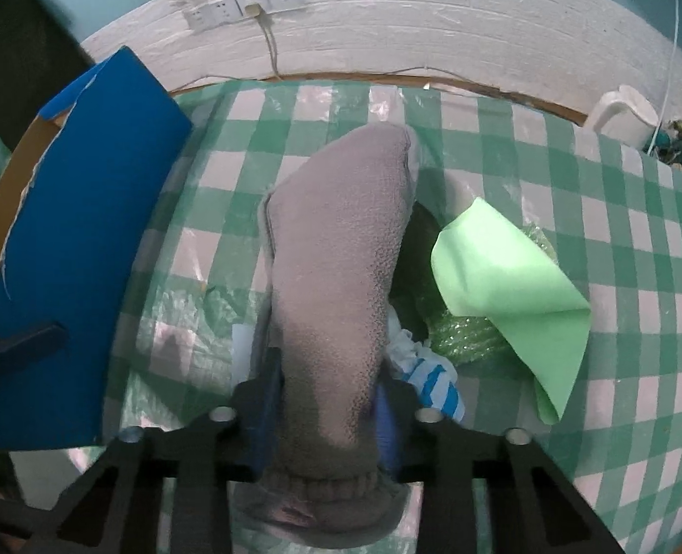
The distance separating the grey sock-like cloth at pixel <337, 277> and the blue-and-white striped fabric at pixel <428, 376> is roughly 0.067 metres.
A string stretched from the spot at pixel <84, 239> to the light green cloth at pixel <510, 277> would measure 0.277 metres.
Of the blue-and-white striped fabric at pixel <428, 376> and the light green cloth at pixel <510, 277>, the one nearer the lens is the blue-and-white striped fabric.
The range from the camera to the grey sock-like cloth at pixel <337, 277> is 0.111 metres.
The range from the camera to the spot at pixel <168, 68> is 0.720 metres.
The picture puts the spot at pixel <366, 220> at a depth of 0.116 metres.
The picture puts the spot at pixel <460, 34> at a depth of 0.507 metres.
